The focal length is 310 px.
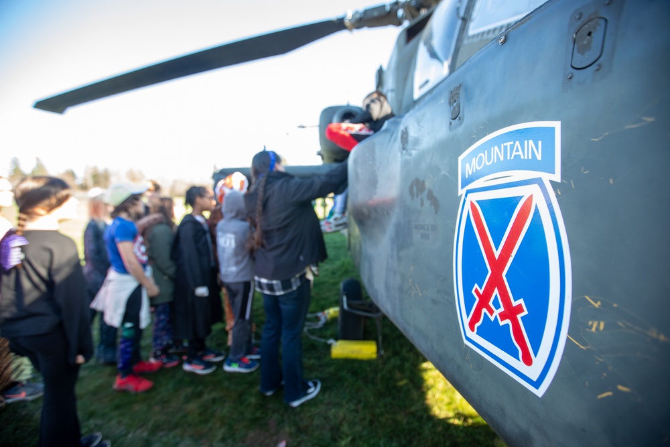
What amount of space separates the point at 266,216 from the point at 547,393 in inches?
84.3

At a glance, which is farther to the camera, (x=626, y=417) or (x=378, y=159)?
(x=378, y=159)

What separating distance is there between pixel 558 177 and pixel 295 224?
6.70 feet

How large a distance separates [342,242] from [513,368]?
8.91m

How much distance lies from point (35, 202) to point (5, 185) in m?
0.31

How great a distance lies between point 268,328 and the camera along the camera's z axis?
105 inches

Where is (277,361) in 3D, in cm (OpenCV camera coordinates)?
(-51, 120, 274)

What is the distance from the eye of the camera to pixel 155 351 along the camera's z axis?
11.3 feet

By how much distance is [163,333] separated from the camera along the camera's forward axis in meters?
3.49

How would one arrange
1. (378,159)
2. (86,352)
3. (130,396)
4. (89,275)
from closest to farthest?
(378,159), (86,352), (130,396), (89,275)

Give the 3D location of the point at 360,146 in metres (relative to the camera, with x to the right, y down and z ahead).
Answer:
(0.15, -0.46, 1.86)

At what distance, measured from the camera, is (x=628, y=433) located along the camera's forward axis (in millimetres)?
481

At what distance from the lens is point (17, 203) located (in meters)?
1.91

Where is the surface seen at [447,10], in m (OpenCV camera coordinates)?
(0.67, -1.27, 1.88)

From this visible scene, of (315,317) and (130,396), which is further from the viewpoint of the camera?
(315,317)

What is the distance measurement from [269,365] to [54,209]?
6.32 feet

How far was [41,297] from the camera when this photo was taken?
180 centimetres

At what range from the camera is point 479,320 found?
2.60 ft

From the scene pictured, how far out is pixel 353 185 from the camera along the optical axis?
2010 mm

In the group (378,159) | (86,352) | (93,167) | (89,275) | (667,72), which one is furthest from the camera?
(93,167)

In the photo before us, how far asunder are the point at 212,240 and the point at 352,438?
8.26 feet

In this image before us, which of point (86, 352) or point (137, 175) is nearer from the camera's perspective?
point (86, 352)

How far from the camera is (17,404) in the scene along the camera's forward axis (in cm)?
277
